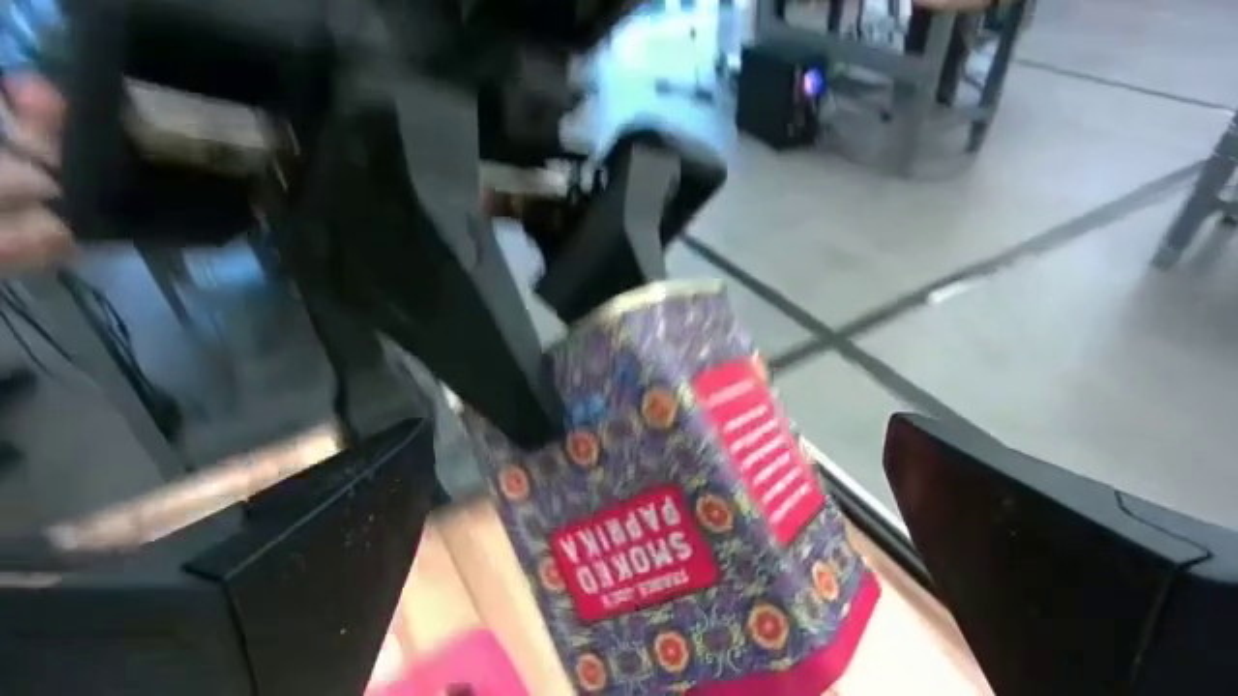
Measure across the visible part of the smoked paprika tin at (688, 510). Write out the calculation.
True span ≈ 6.6 cm
Edges: (534, 591), (804, 451)
Apparent span = √((804 - 534)² + (591 - 451)²) = 304 px
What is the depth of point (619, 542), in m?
0.13
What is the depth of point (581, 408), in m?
0.13
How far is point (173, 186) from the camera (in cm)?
13.4
